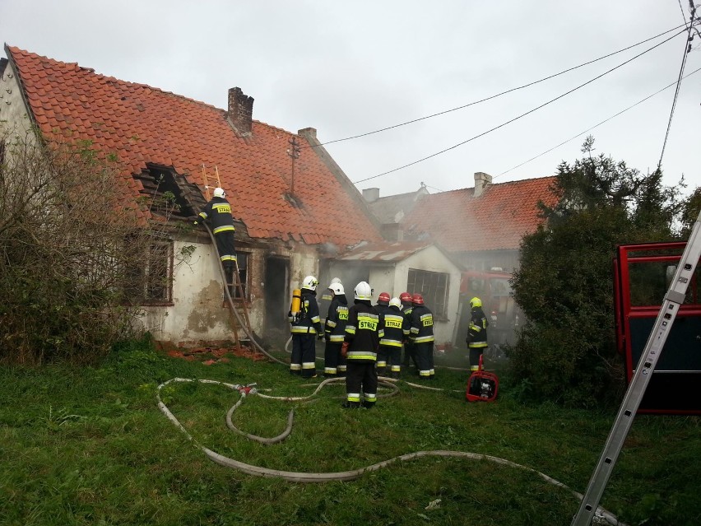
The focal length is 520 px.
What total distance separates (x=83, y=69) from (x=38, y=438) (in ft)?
41.8

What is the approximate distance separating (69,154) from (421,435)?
6749mm

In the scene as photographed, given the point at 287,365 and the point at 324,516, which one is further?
the point at 287,365

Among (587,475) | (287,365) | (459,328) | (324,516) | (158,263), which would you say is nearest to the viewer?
(324,516)

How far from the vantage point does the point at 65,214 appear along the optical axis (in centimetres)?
759

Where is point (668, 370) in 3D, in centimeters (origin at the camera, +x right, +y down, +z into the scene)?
(229, 77, 374)

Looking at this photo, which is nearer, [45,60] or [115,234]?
[115,234]

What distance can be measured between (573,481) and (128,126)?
1290 cm

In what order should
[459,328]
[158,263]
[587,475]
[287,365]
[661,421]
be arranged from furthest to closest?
[459,328]
[287,365]
[158,263]
[661,421]
[587,475]

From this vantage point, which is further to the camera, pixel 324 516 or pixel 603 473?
pixel 324 516

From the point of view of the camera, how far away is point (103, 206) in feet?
26.7

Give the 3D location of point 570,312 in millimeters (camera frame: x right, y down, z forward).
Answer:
(3601, 808, 8508)

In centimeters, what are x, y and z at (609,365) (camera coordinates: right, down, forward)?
(386, 152, 775)

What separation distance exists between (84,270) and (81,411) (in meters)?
2.64

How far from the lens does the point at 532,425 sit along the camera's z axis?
7223 millimetres

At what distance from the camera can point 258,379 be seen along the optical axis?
9320 millimetres

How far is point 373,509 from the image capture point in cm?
420

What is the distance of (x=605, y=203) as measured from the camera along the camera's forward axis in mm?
10336

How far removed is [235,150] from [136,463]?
1264cm

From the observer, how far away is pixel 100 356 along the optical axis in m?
8.03

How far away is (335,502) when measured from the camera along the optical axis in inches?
171

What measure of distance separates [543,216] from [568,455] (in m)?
7.51

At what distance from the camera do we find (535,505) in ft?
14.5
